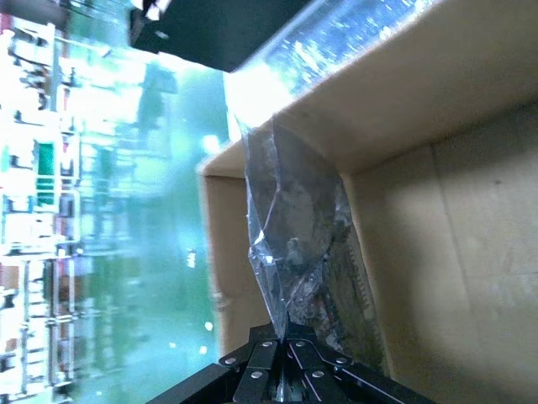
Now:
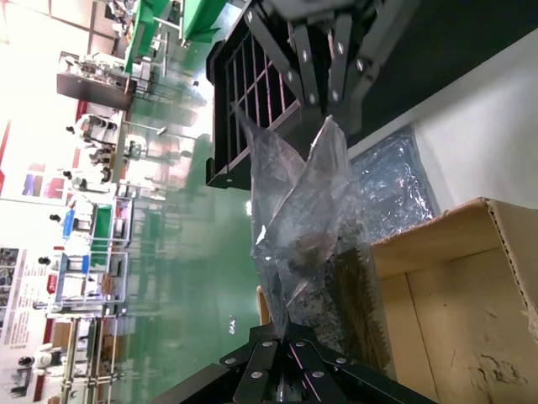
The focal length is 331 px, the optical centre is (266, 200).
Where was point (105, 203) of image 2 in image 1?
[47, 137]
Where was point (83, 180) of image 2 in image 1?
[17, 112]
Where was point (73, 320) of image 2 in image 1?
[24, 262]
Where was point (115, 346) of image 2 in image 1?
[73, 286]
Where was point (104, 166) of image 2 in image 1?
[39, 92]
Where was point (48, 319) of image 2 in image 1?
out of view
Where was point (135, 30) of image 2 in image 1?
out of view
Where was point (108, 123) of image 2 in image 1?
[36, 38]
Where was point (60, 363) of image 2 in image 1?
[12, 305]
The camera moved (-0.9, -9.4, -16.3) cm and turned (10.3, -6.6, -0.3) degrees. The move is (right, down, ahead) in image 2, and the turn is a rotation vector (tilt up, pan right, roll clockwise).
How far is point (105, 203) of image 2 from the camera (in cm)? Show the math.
Same point in image 1: (47, 137)
Lens distortion: small
With the camera's turn undone = (47, 137) rotated by (-10.3, 6.6, 0.3) degrees = (101, 198)
Disparity in y = 198 - 203 = -5 px, too small to triangulate
Depth ~ 636.5 cm
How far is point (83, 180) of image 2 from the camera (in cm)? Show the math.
Same point in image 1: (17, 112)
Lens distortion: small
With the camera's turn undone = (17, 112) rotated by (-10.3, 6.6, 0.3) degrees = (79, 176)
Disparity in x = 79 - 83 = -4 px, too small to triangulate
Depth ~ 618.6 cm
